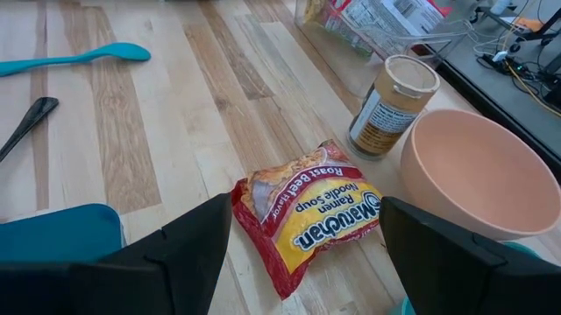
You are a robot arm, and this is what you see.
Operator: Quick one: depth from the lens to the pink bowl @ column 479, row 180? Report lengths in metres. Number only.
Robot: 0.330
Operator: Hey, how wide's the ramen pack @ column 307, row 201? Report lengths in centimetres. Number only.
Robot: 12.1
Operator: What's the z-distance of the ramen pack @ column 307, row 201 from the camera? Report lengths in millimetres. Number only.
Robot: 236
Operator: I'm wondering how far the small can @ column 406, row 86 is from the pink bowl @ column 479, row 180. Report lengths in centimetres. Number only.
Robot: 16.2
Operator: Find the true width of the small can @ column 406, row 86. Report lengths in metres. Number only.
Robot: 0.055
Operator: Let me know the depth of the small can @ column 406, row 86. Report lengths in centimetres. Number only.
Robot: 26.5
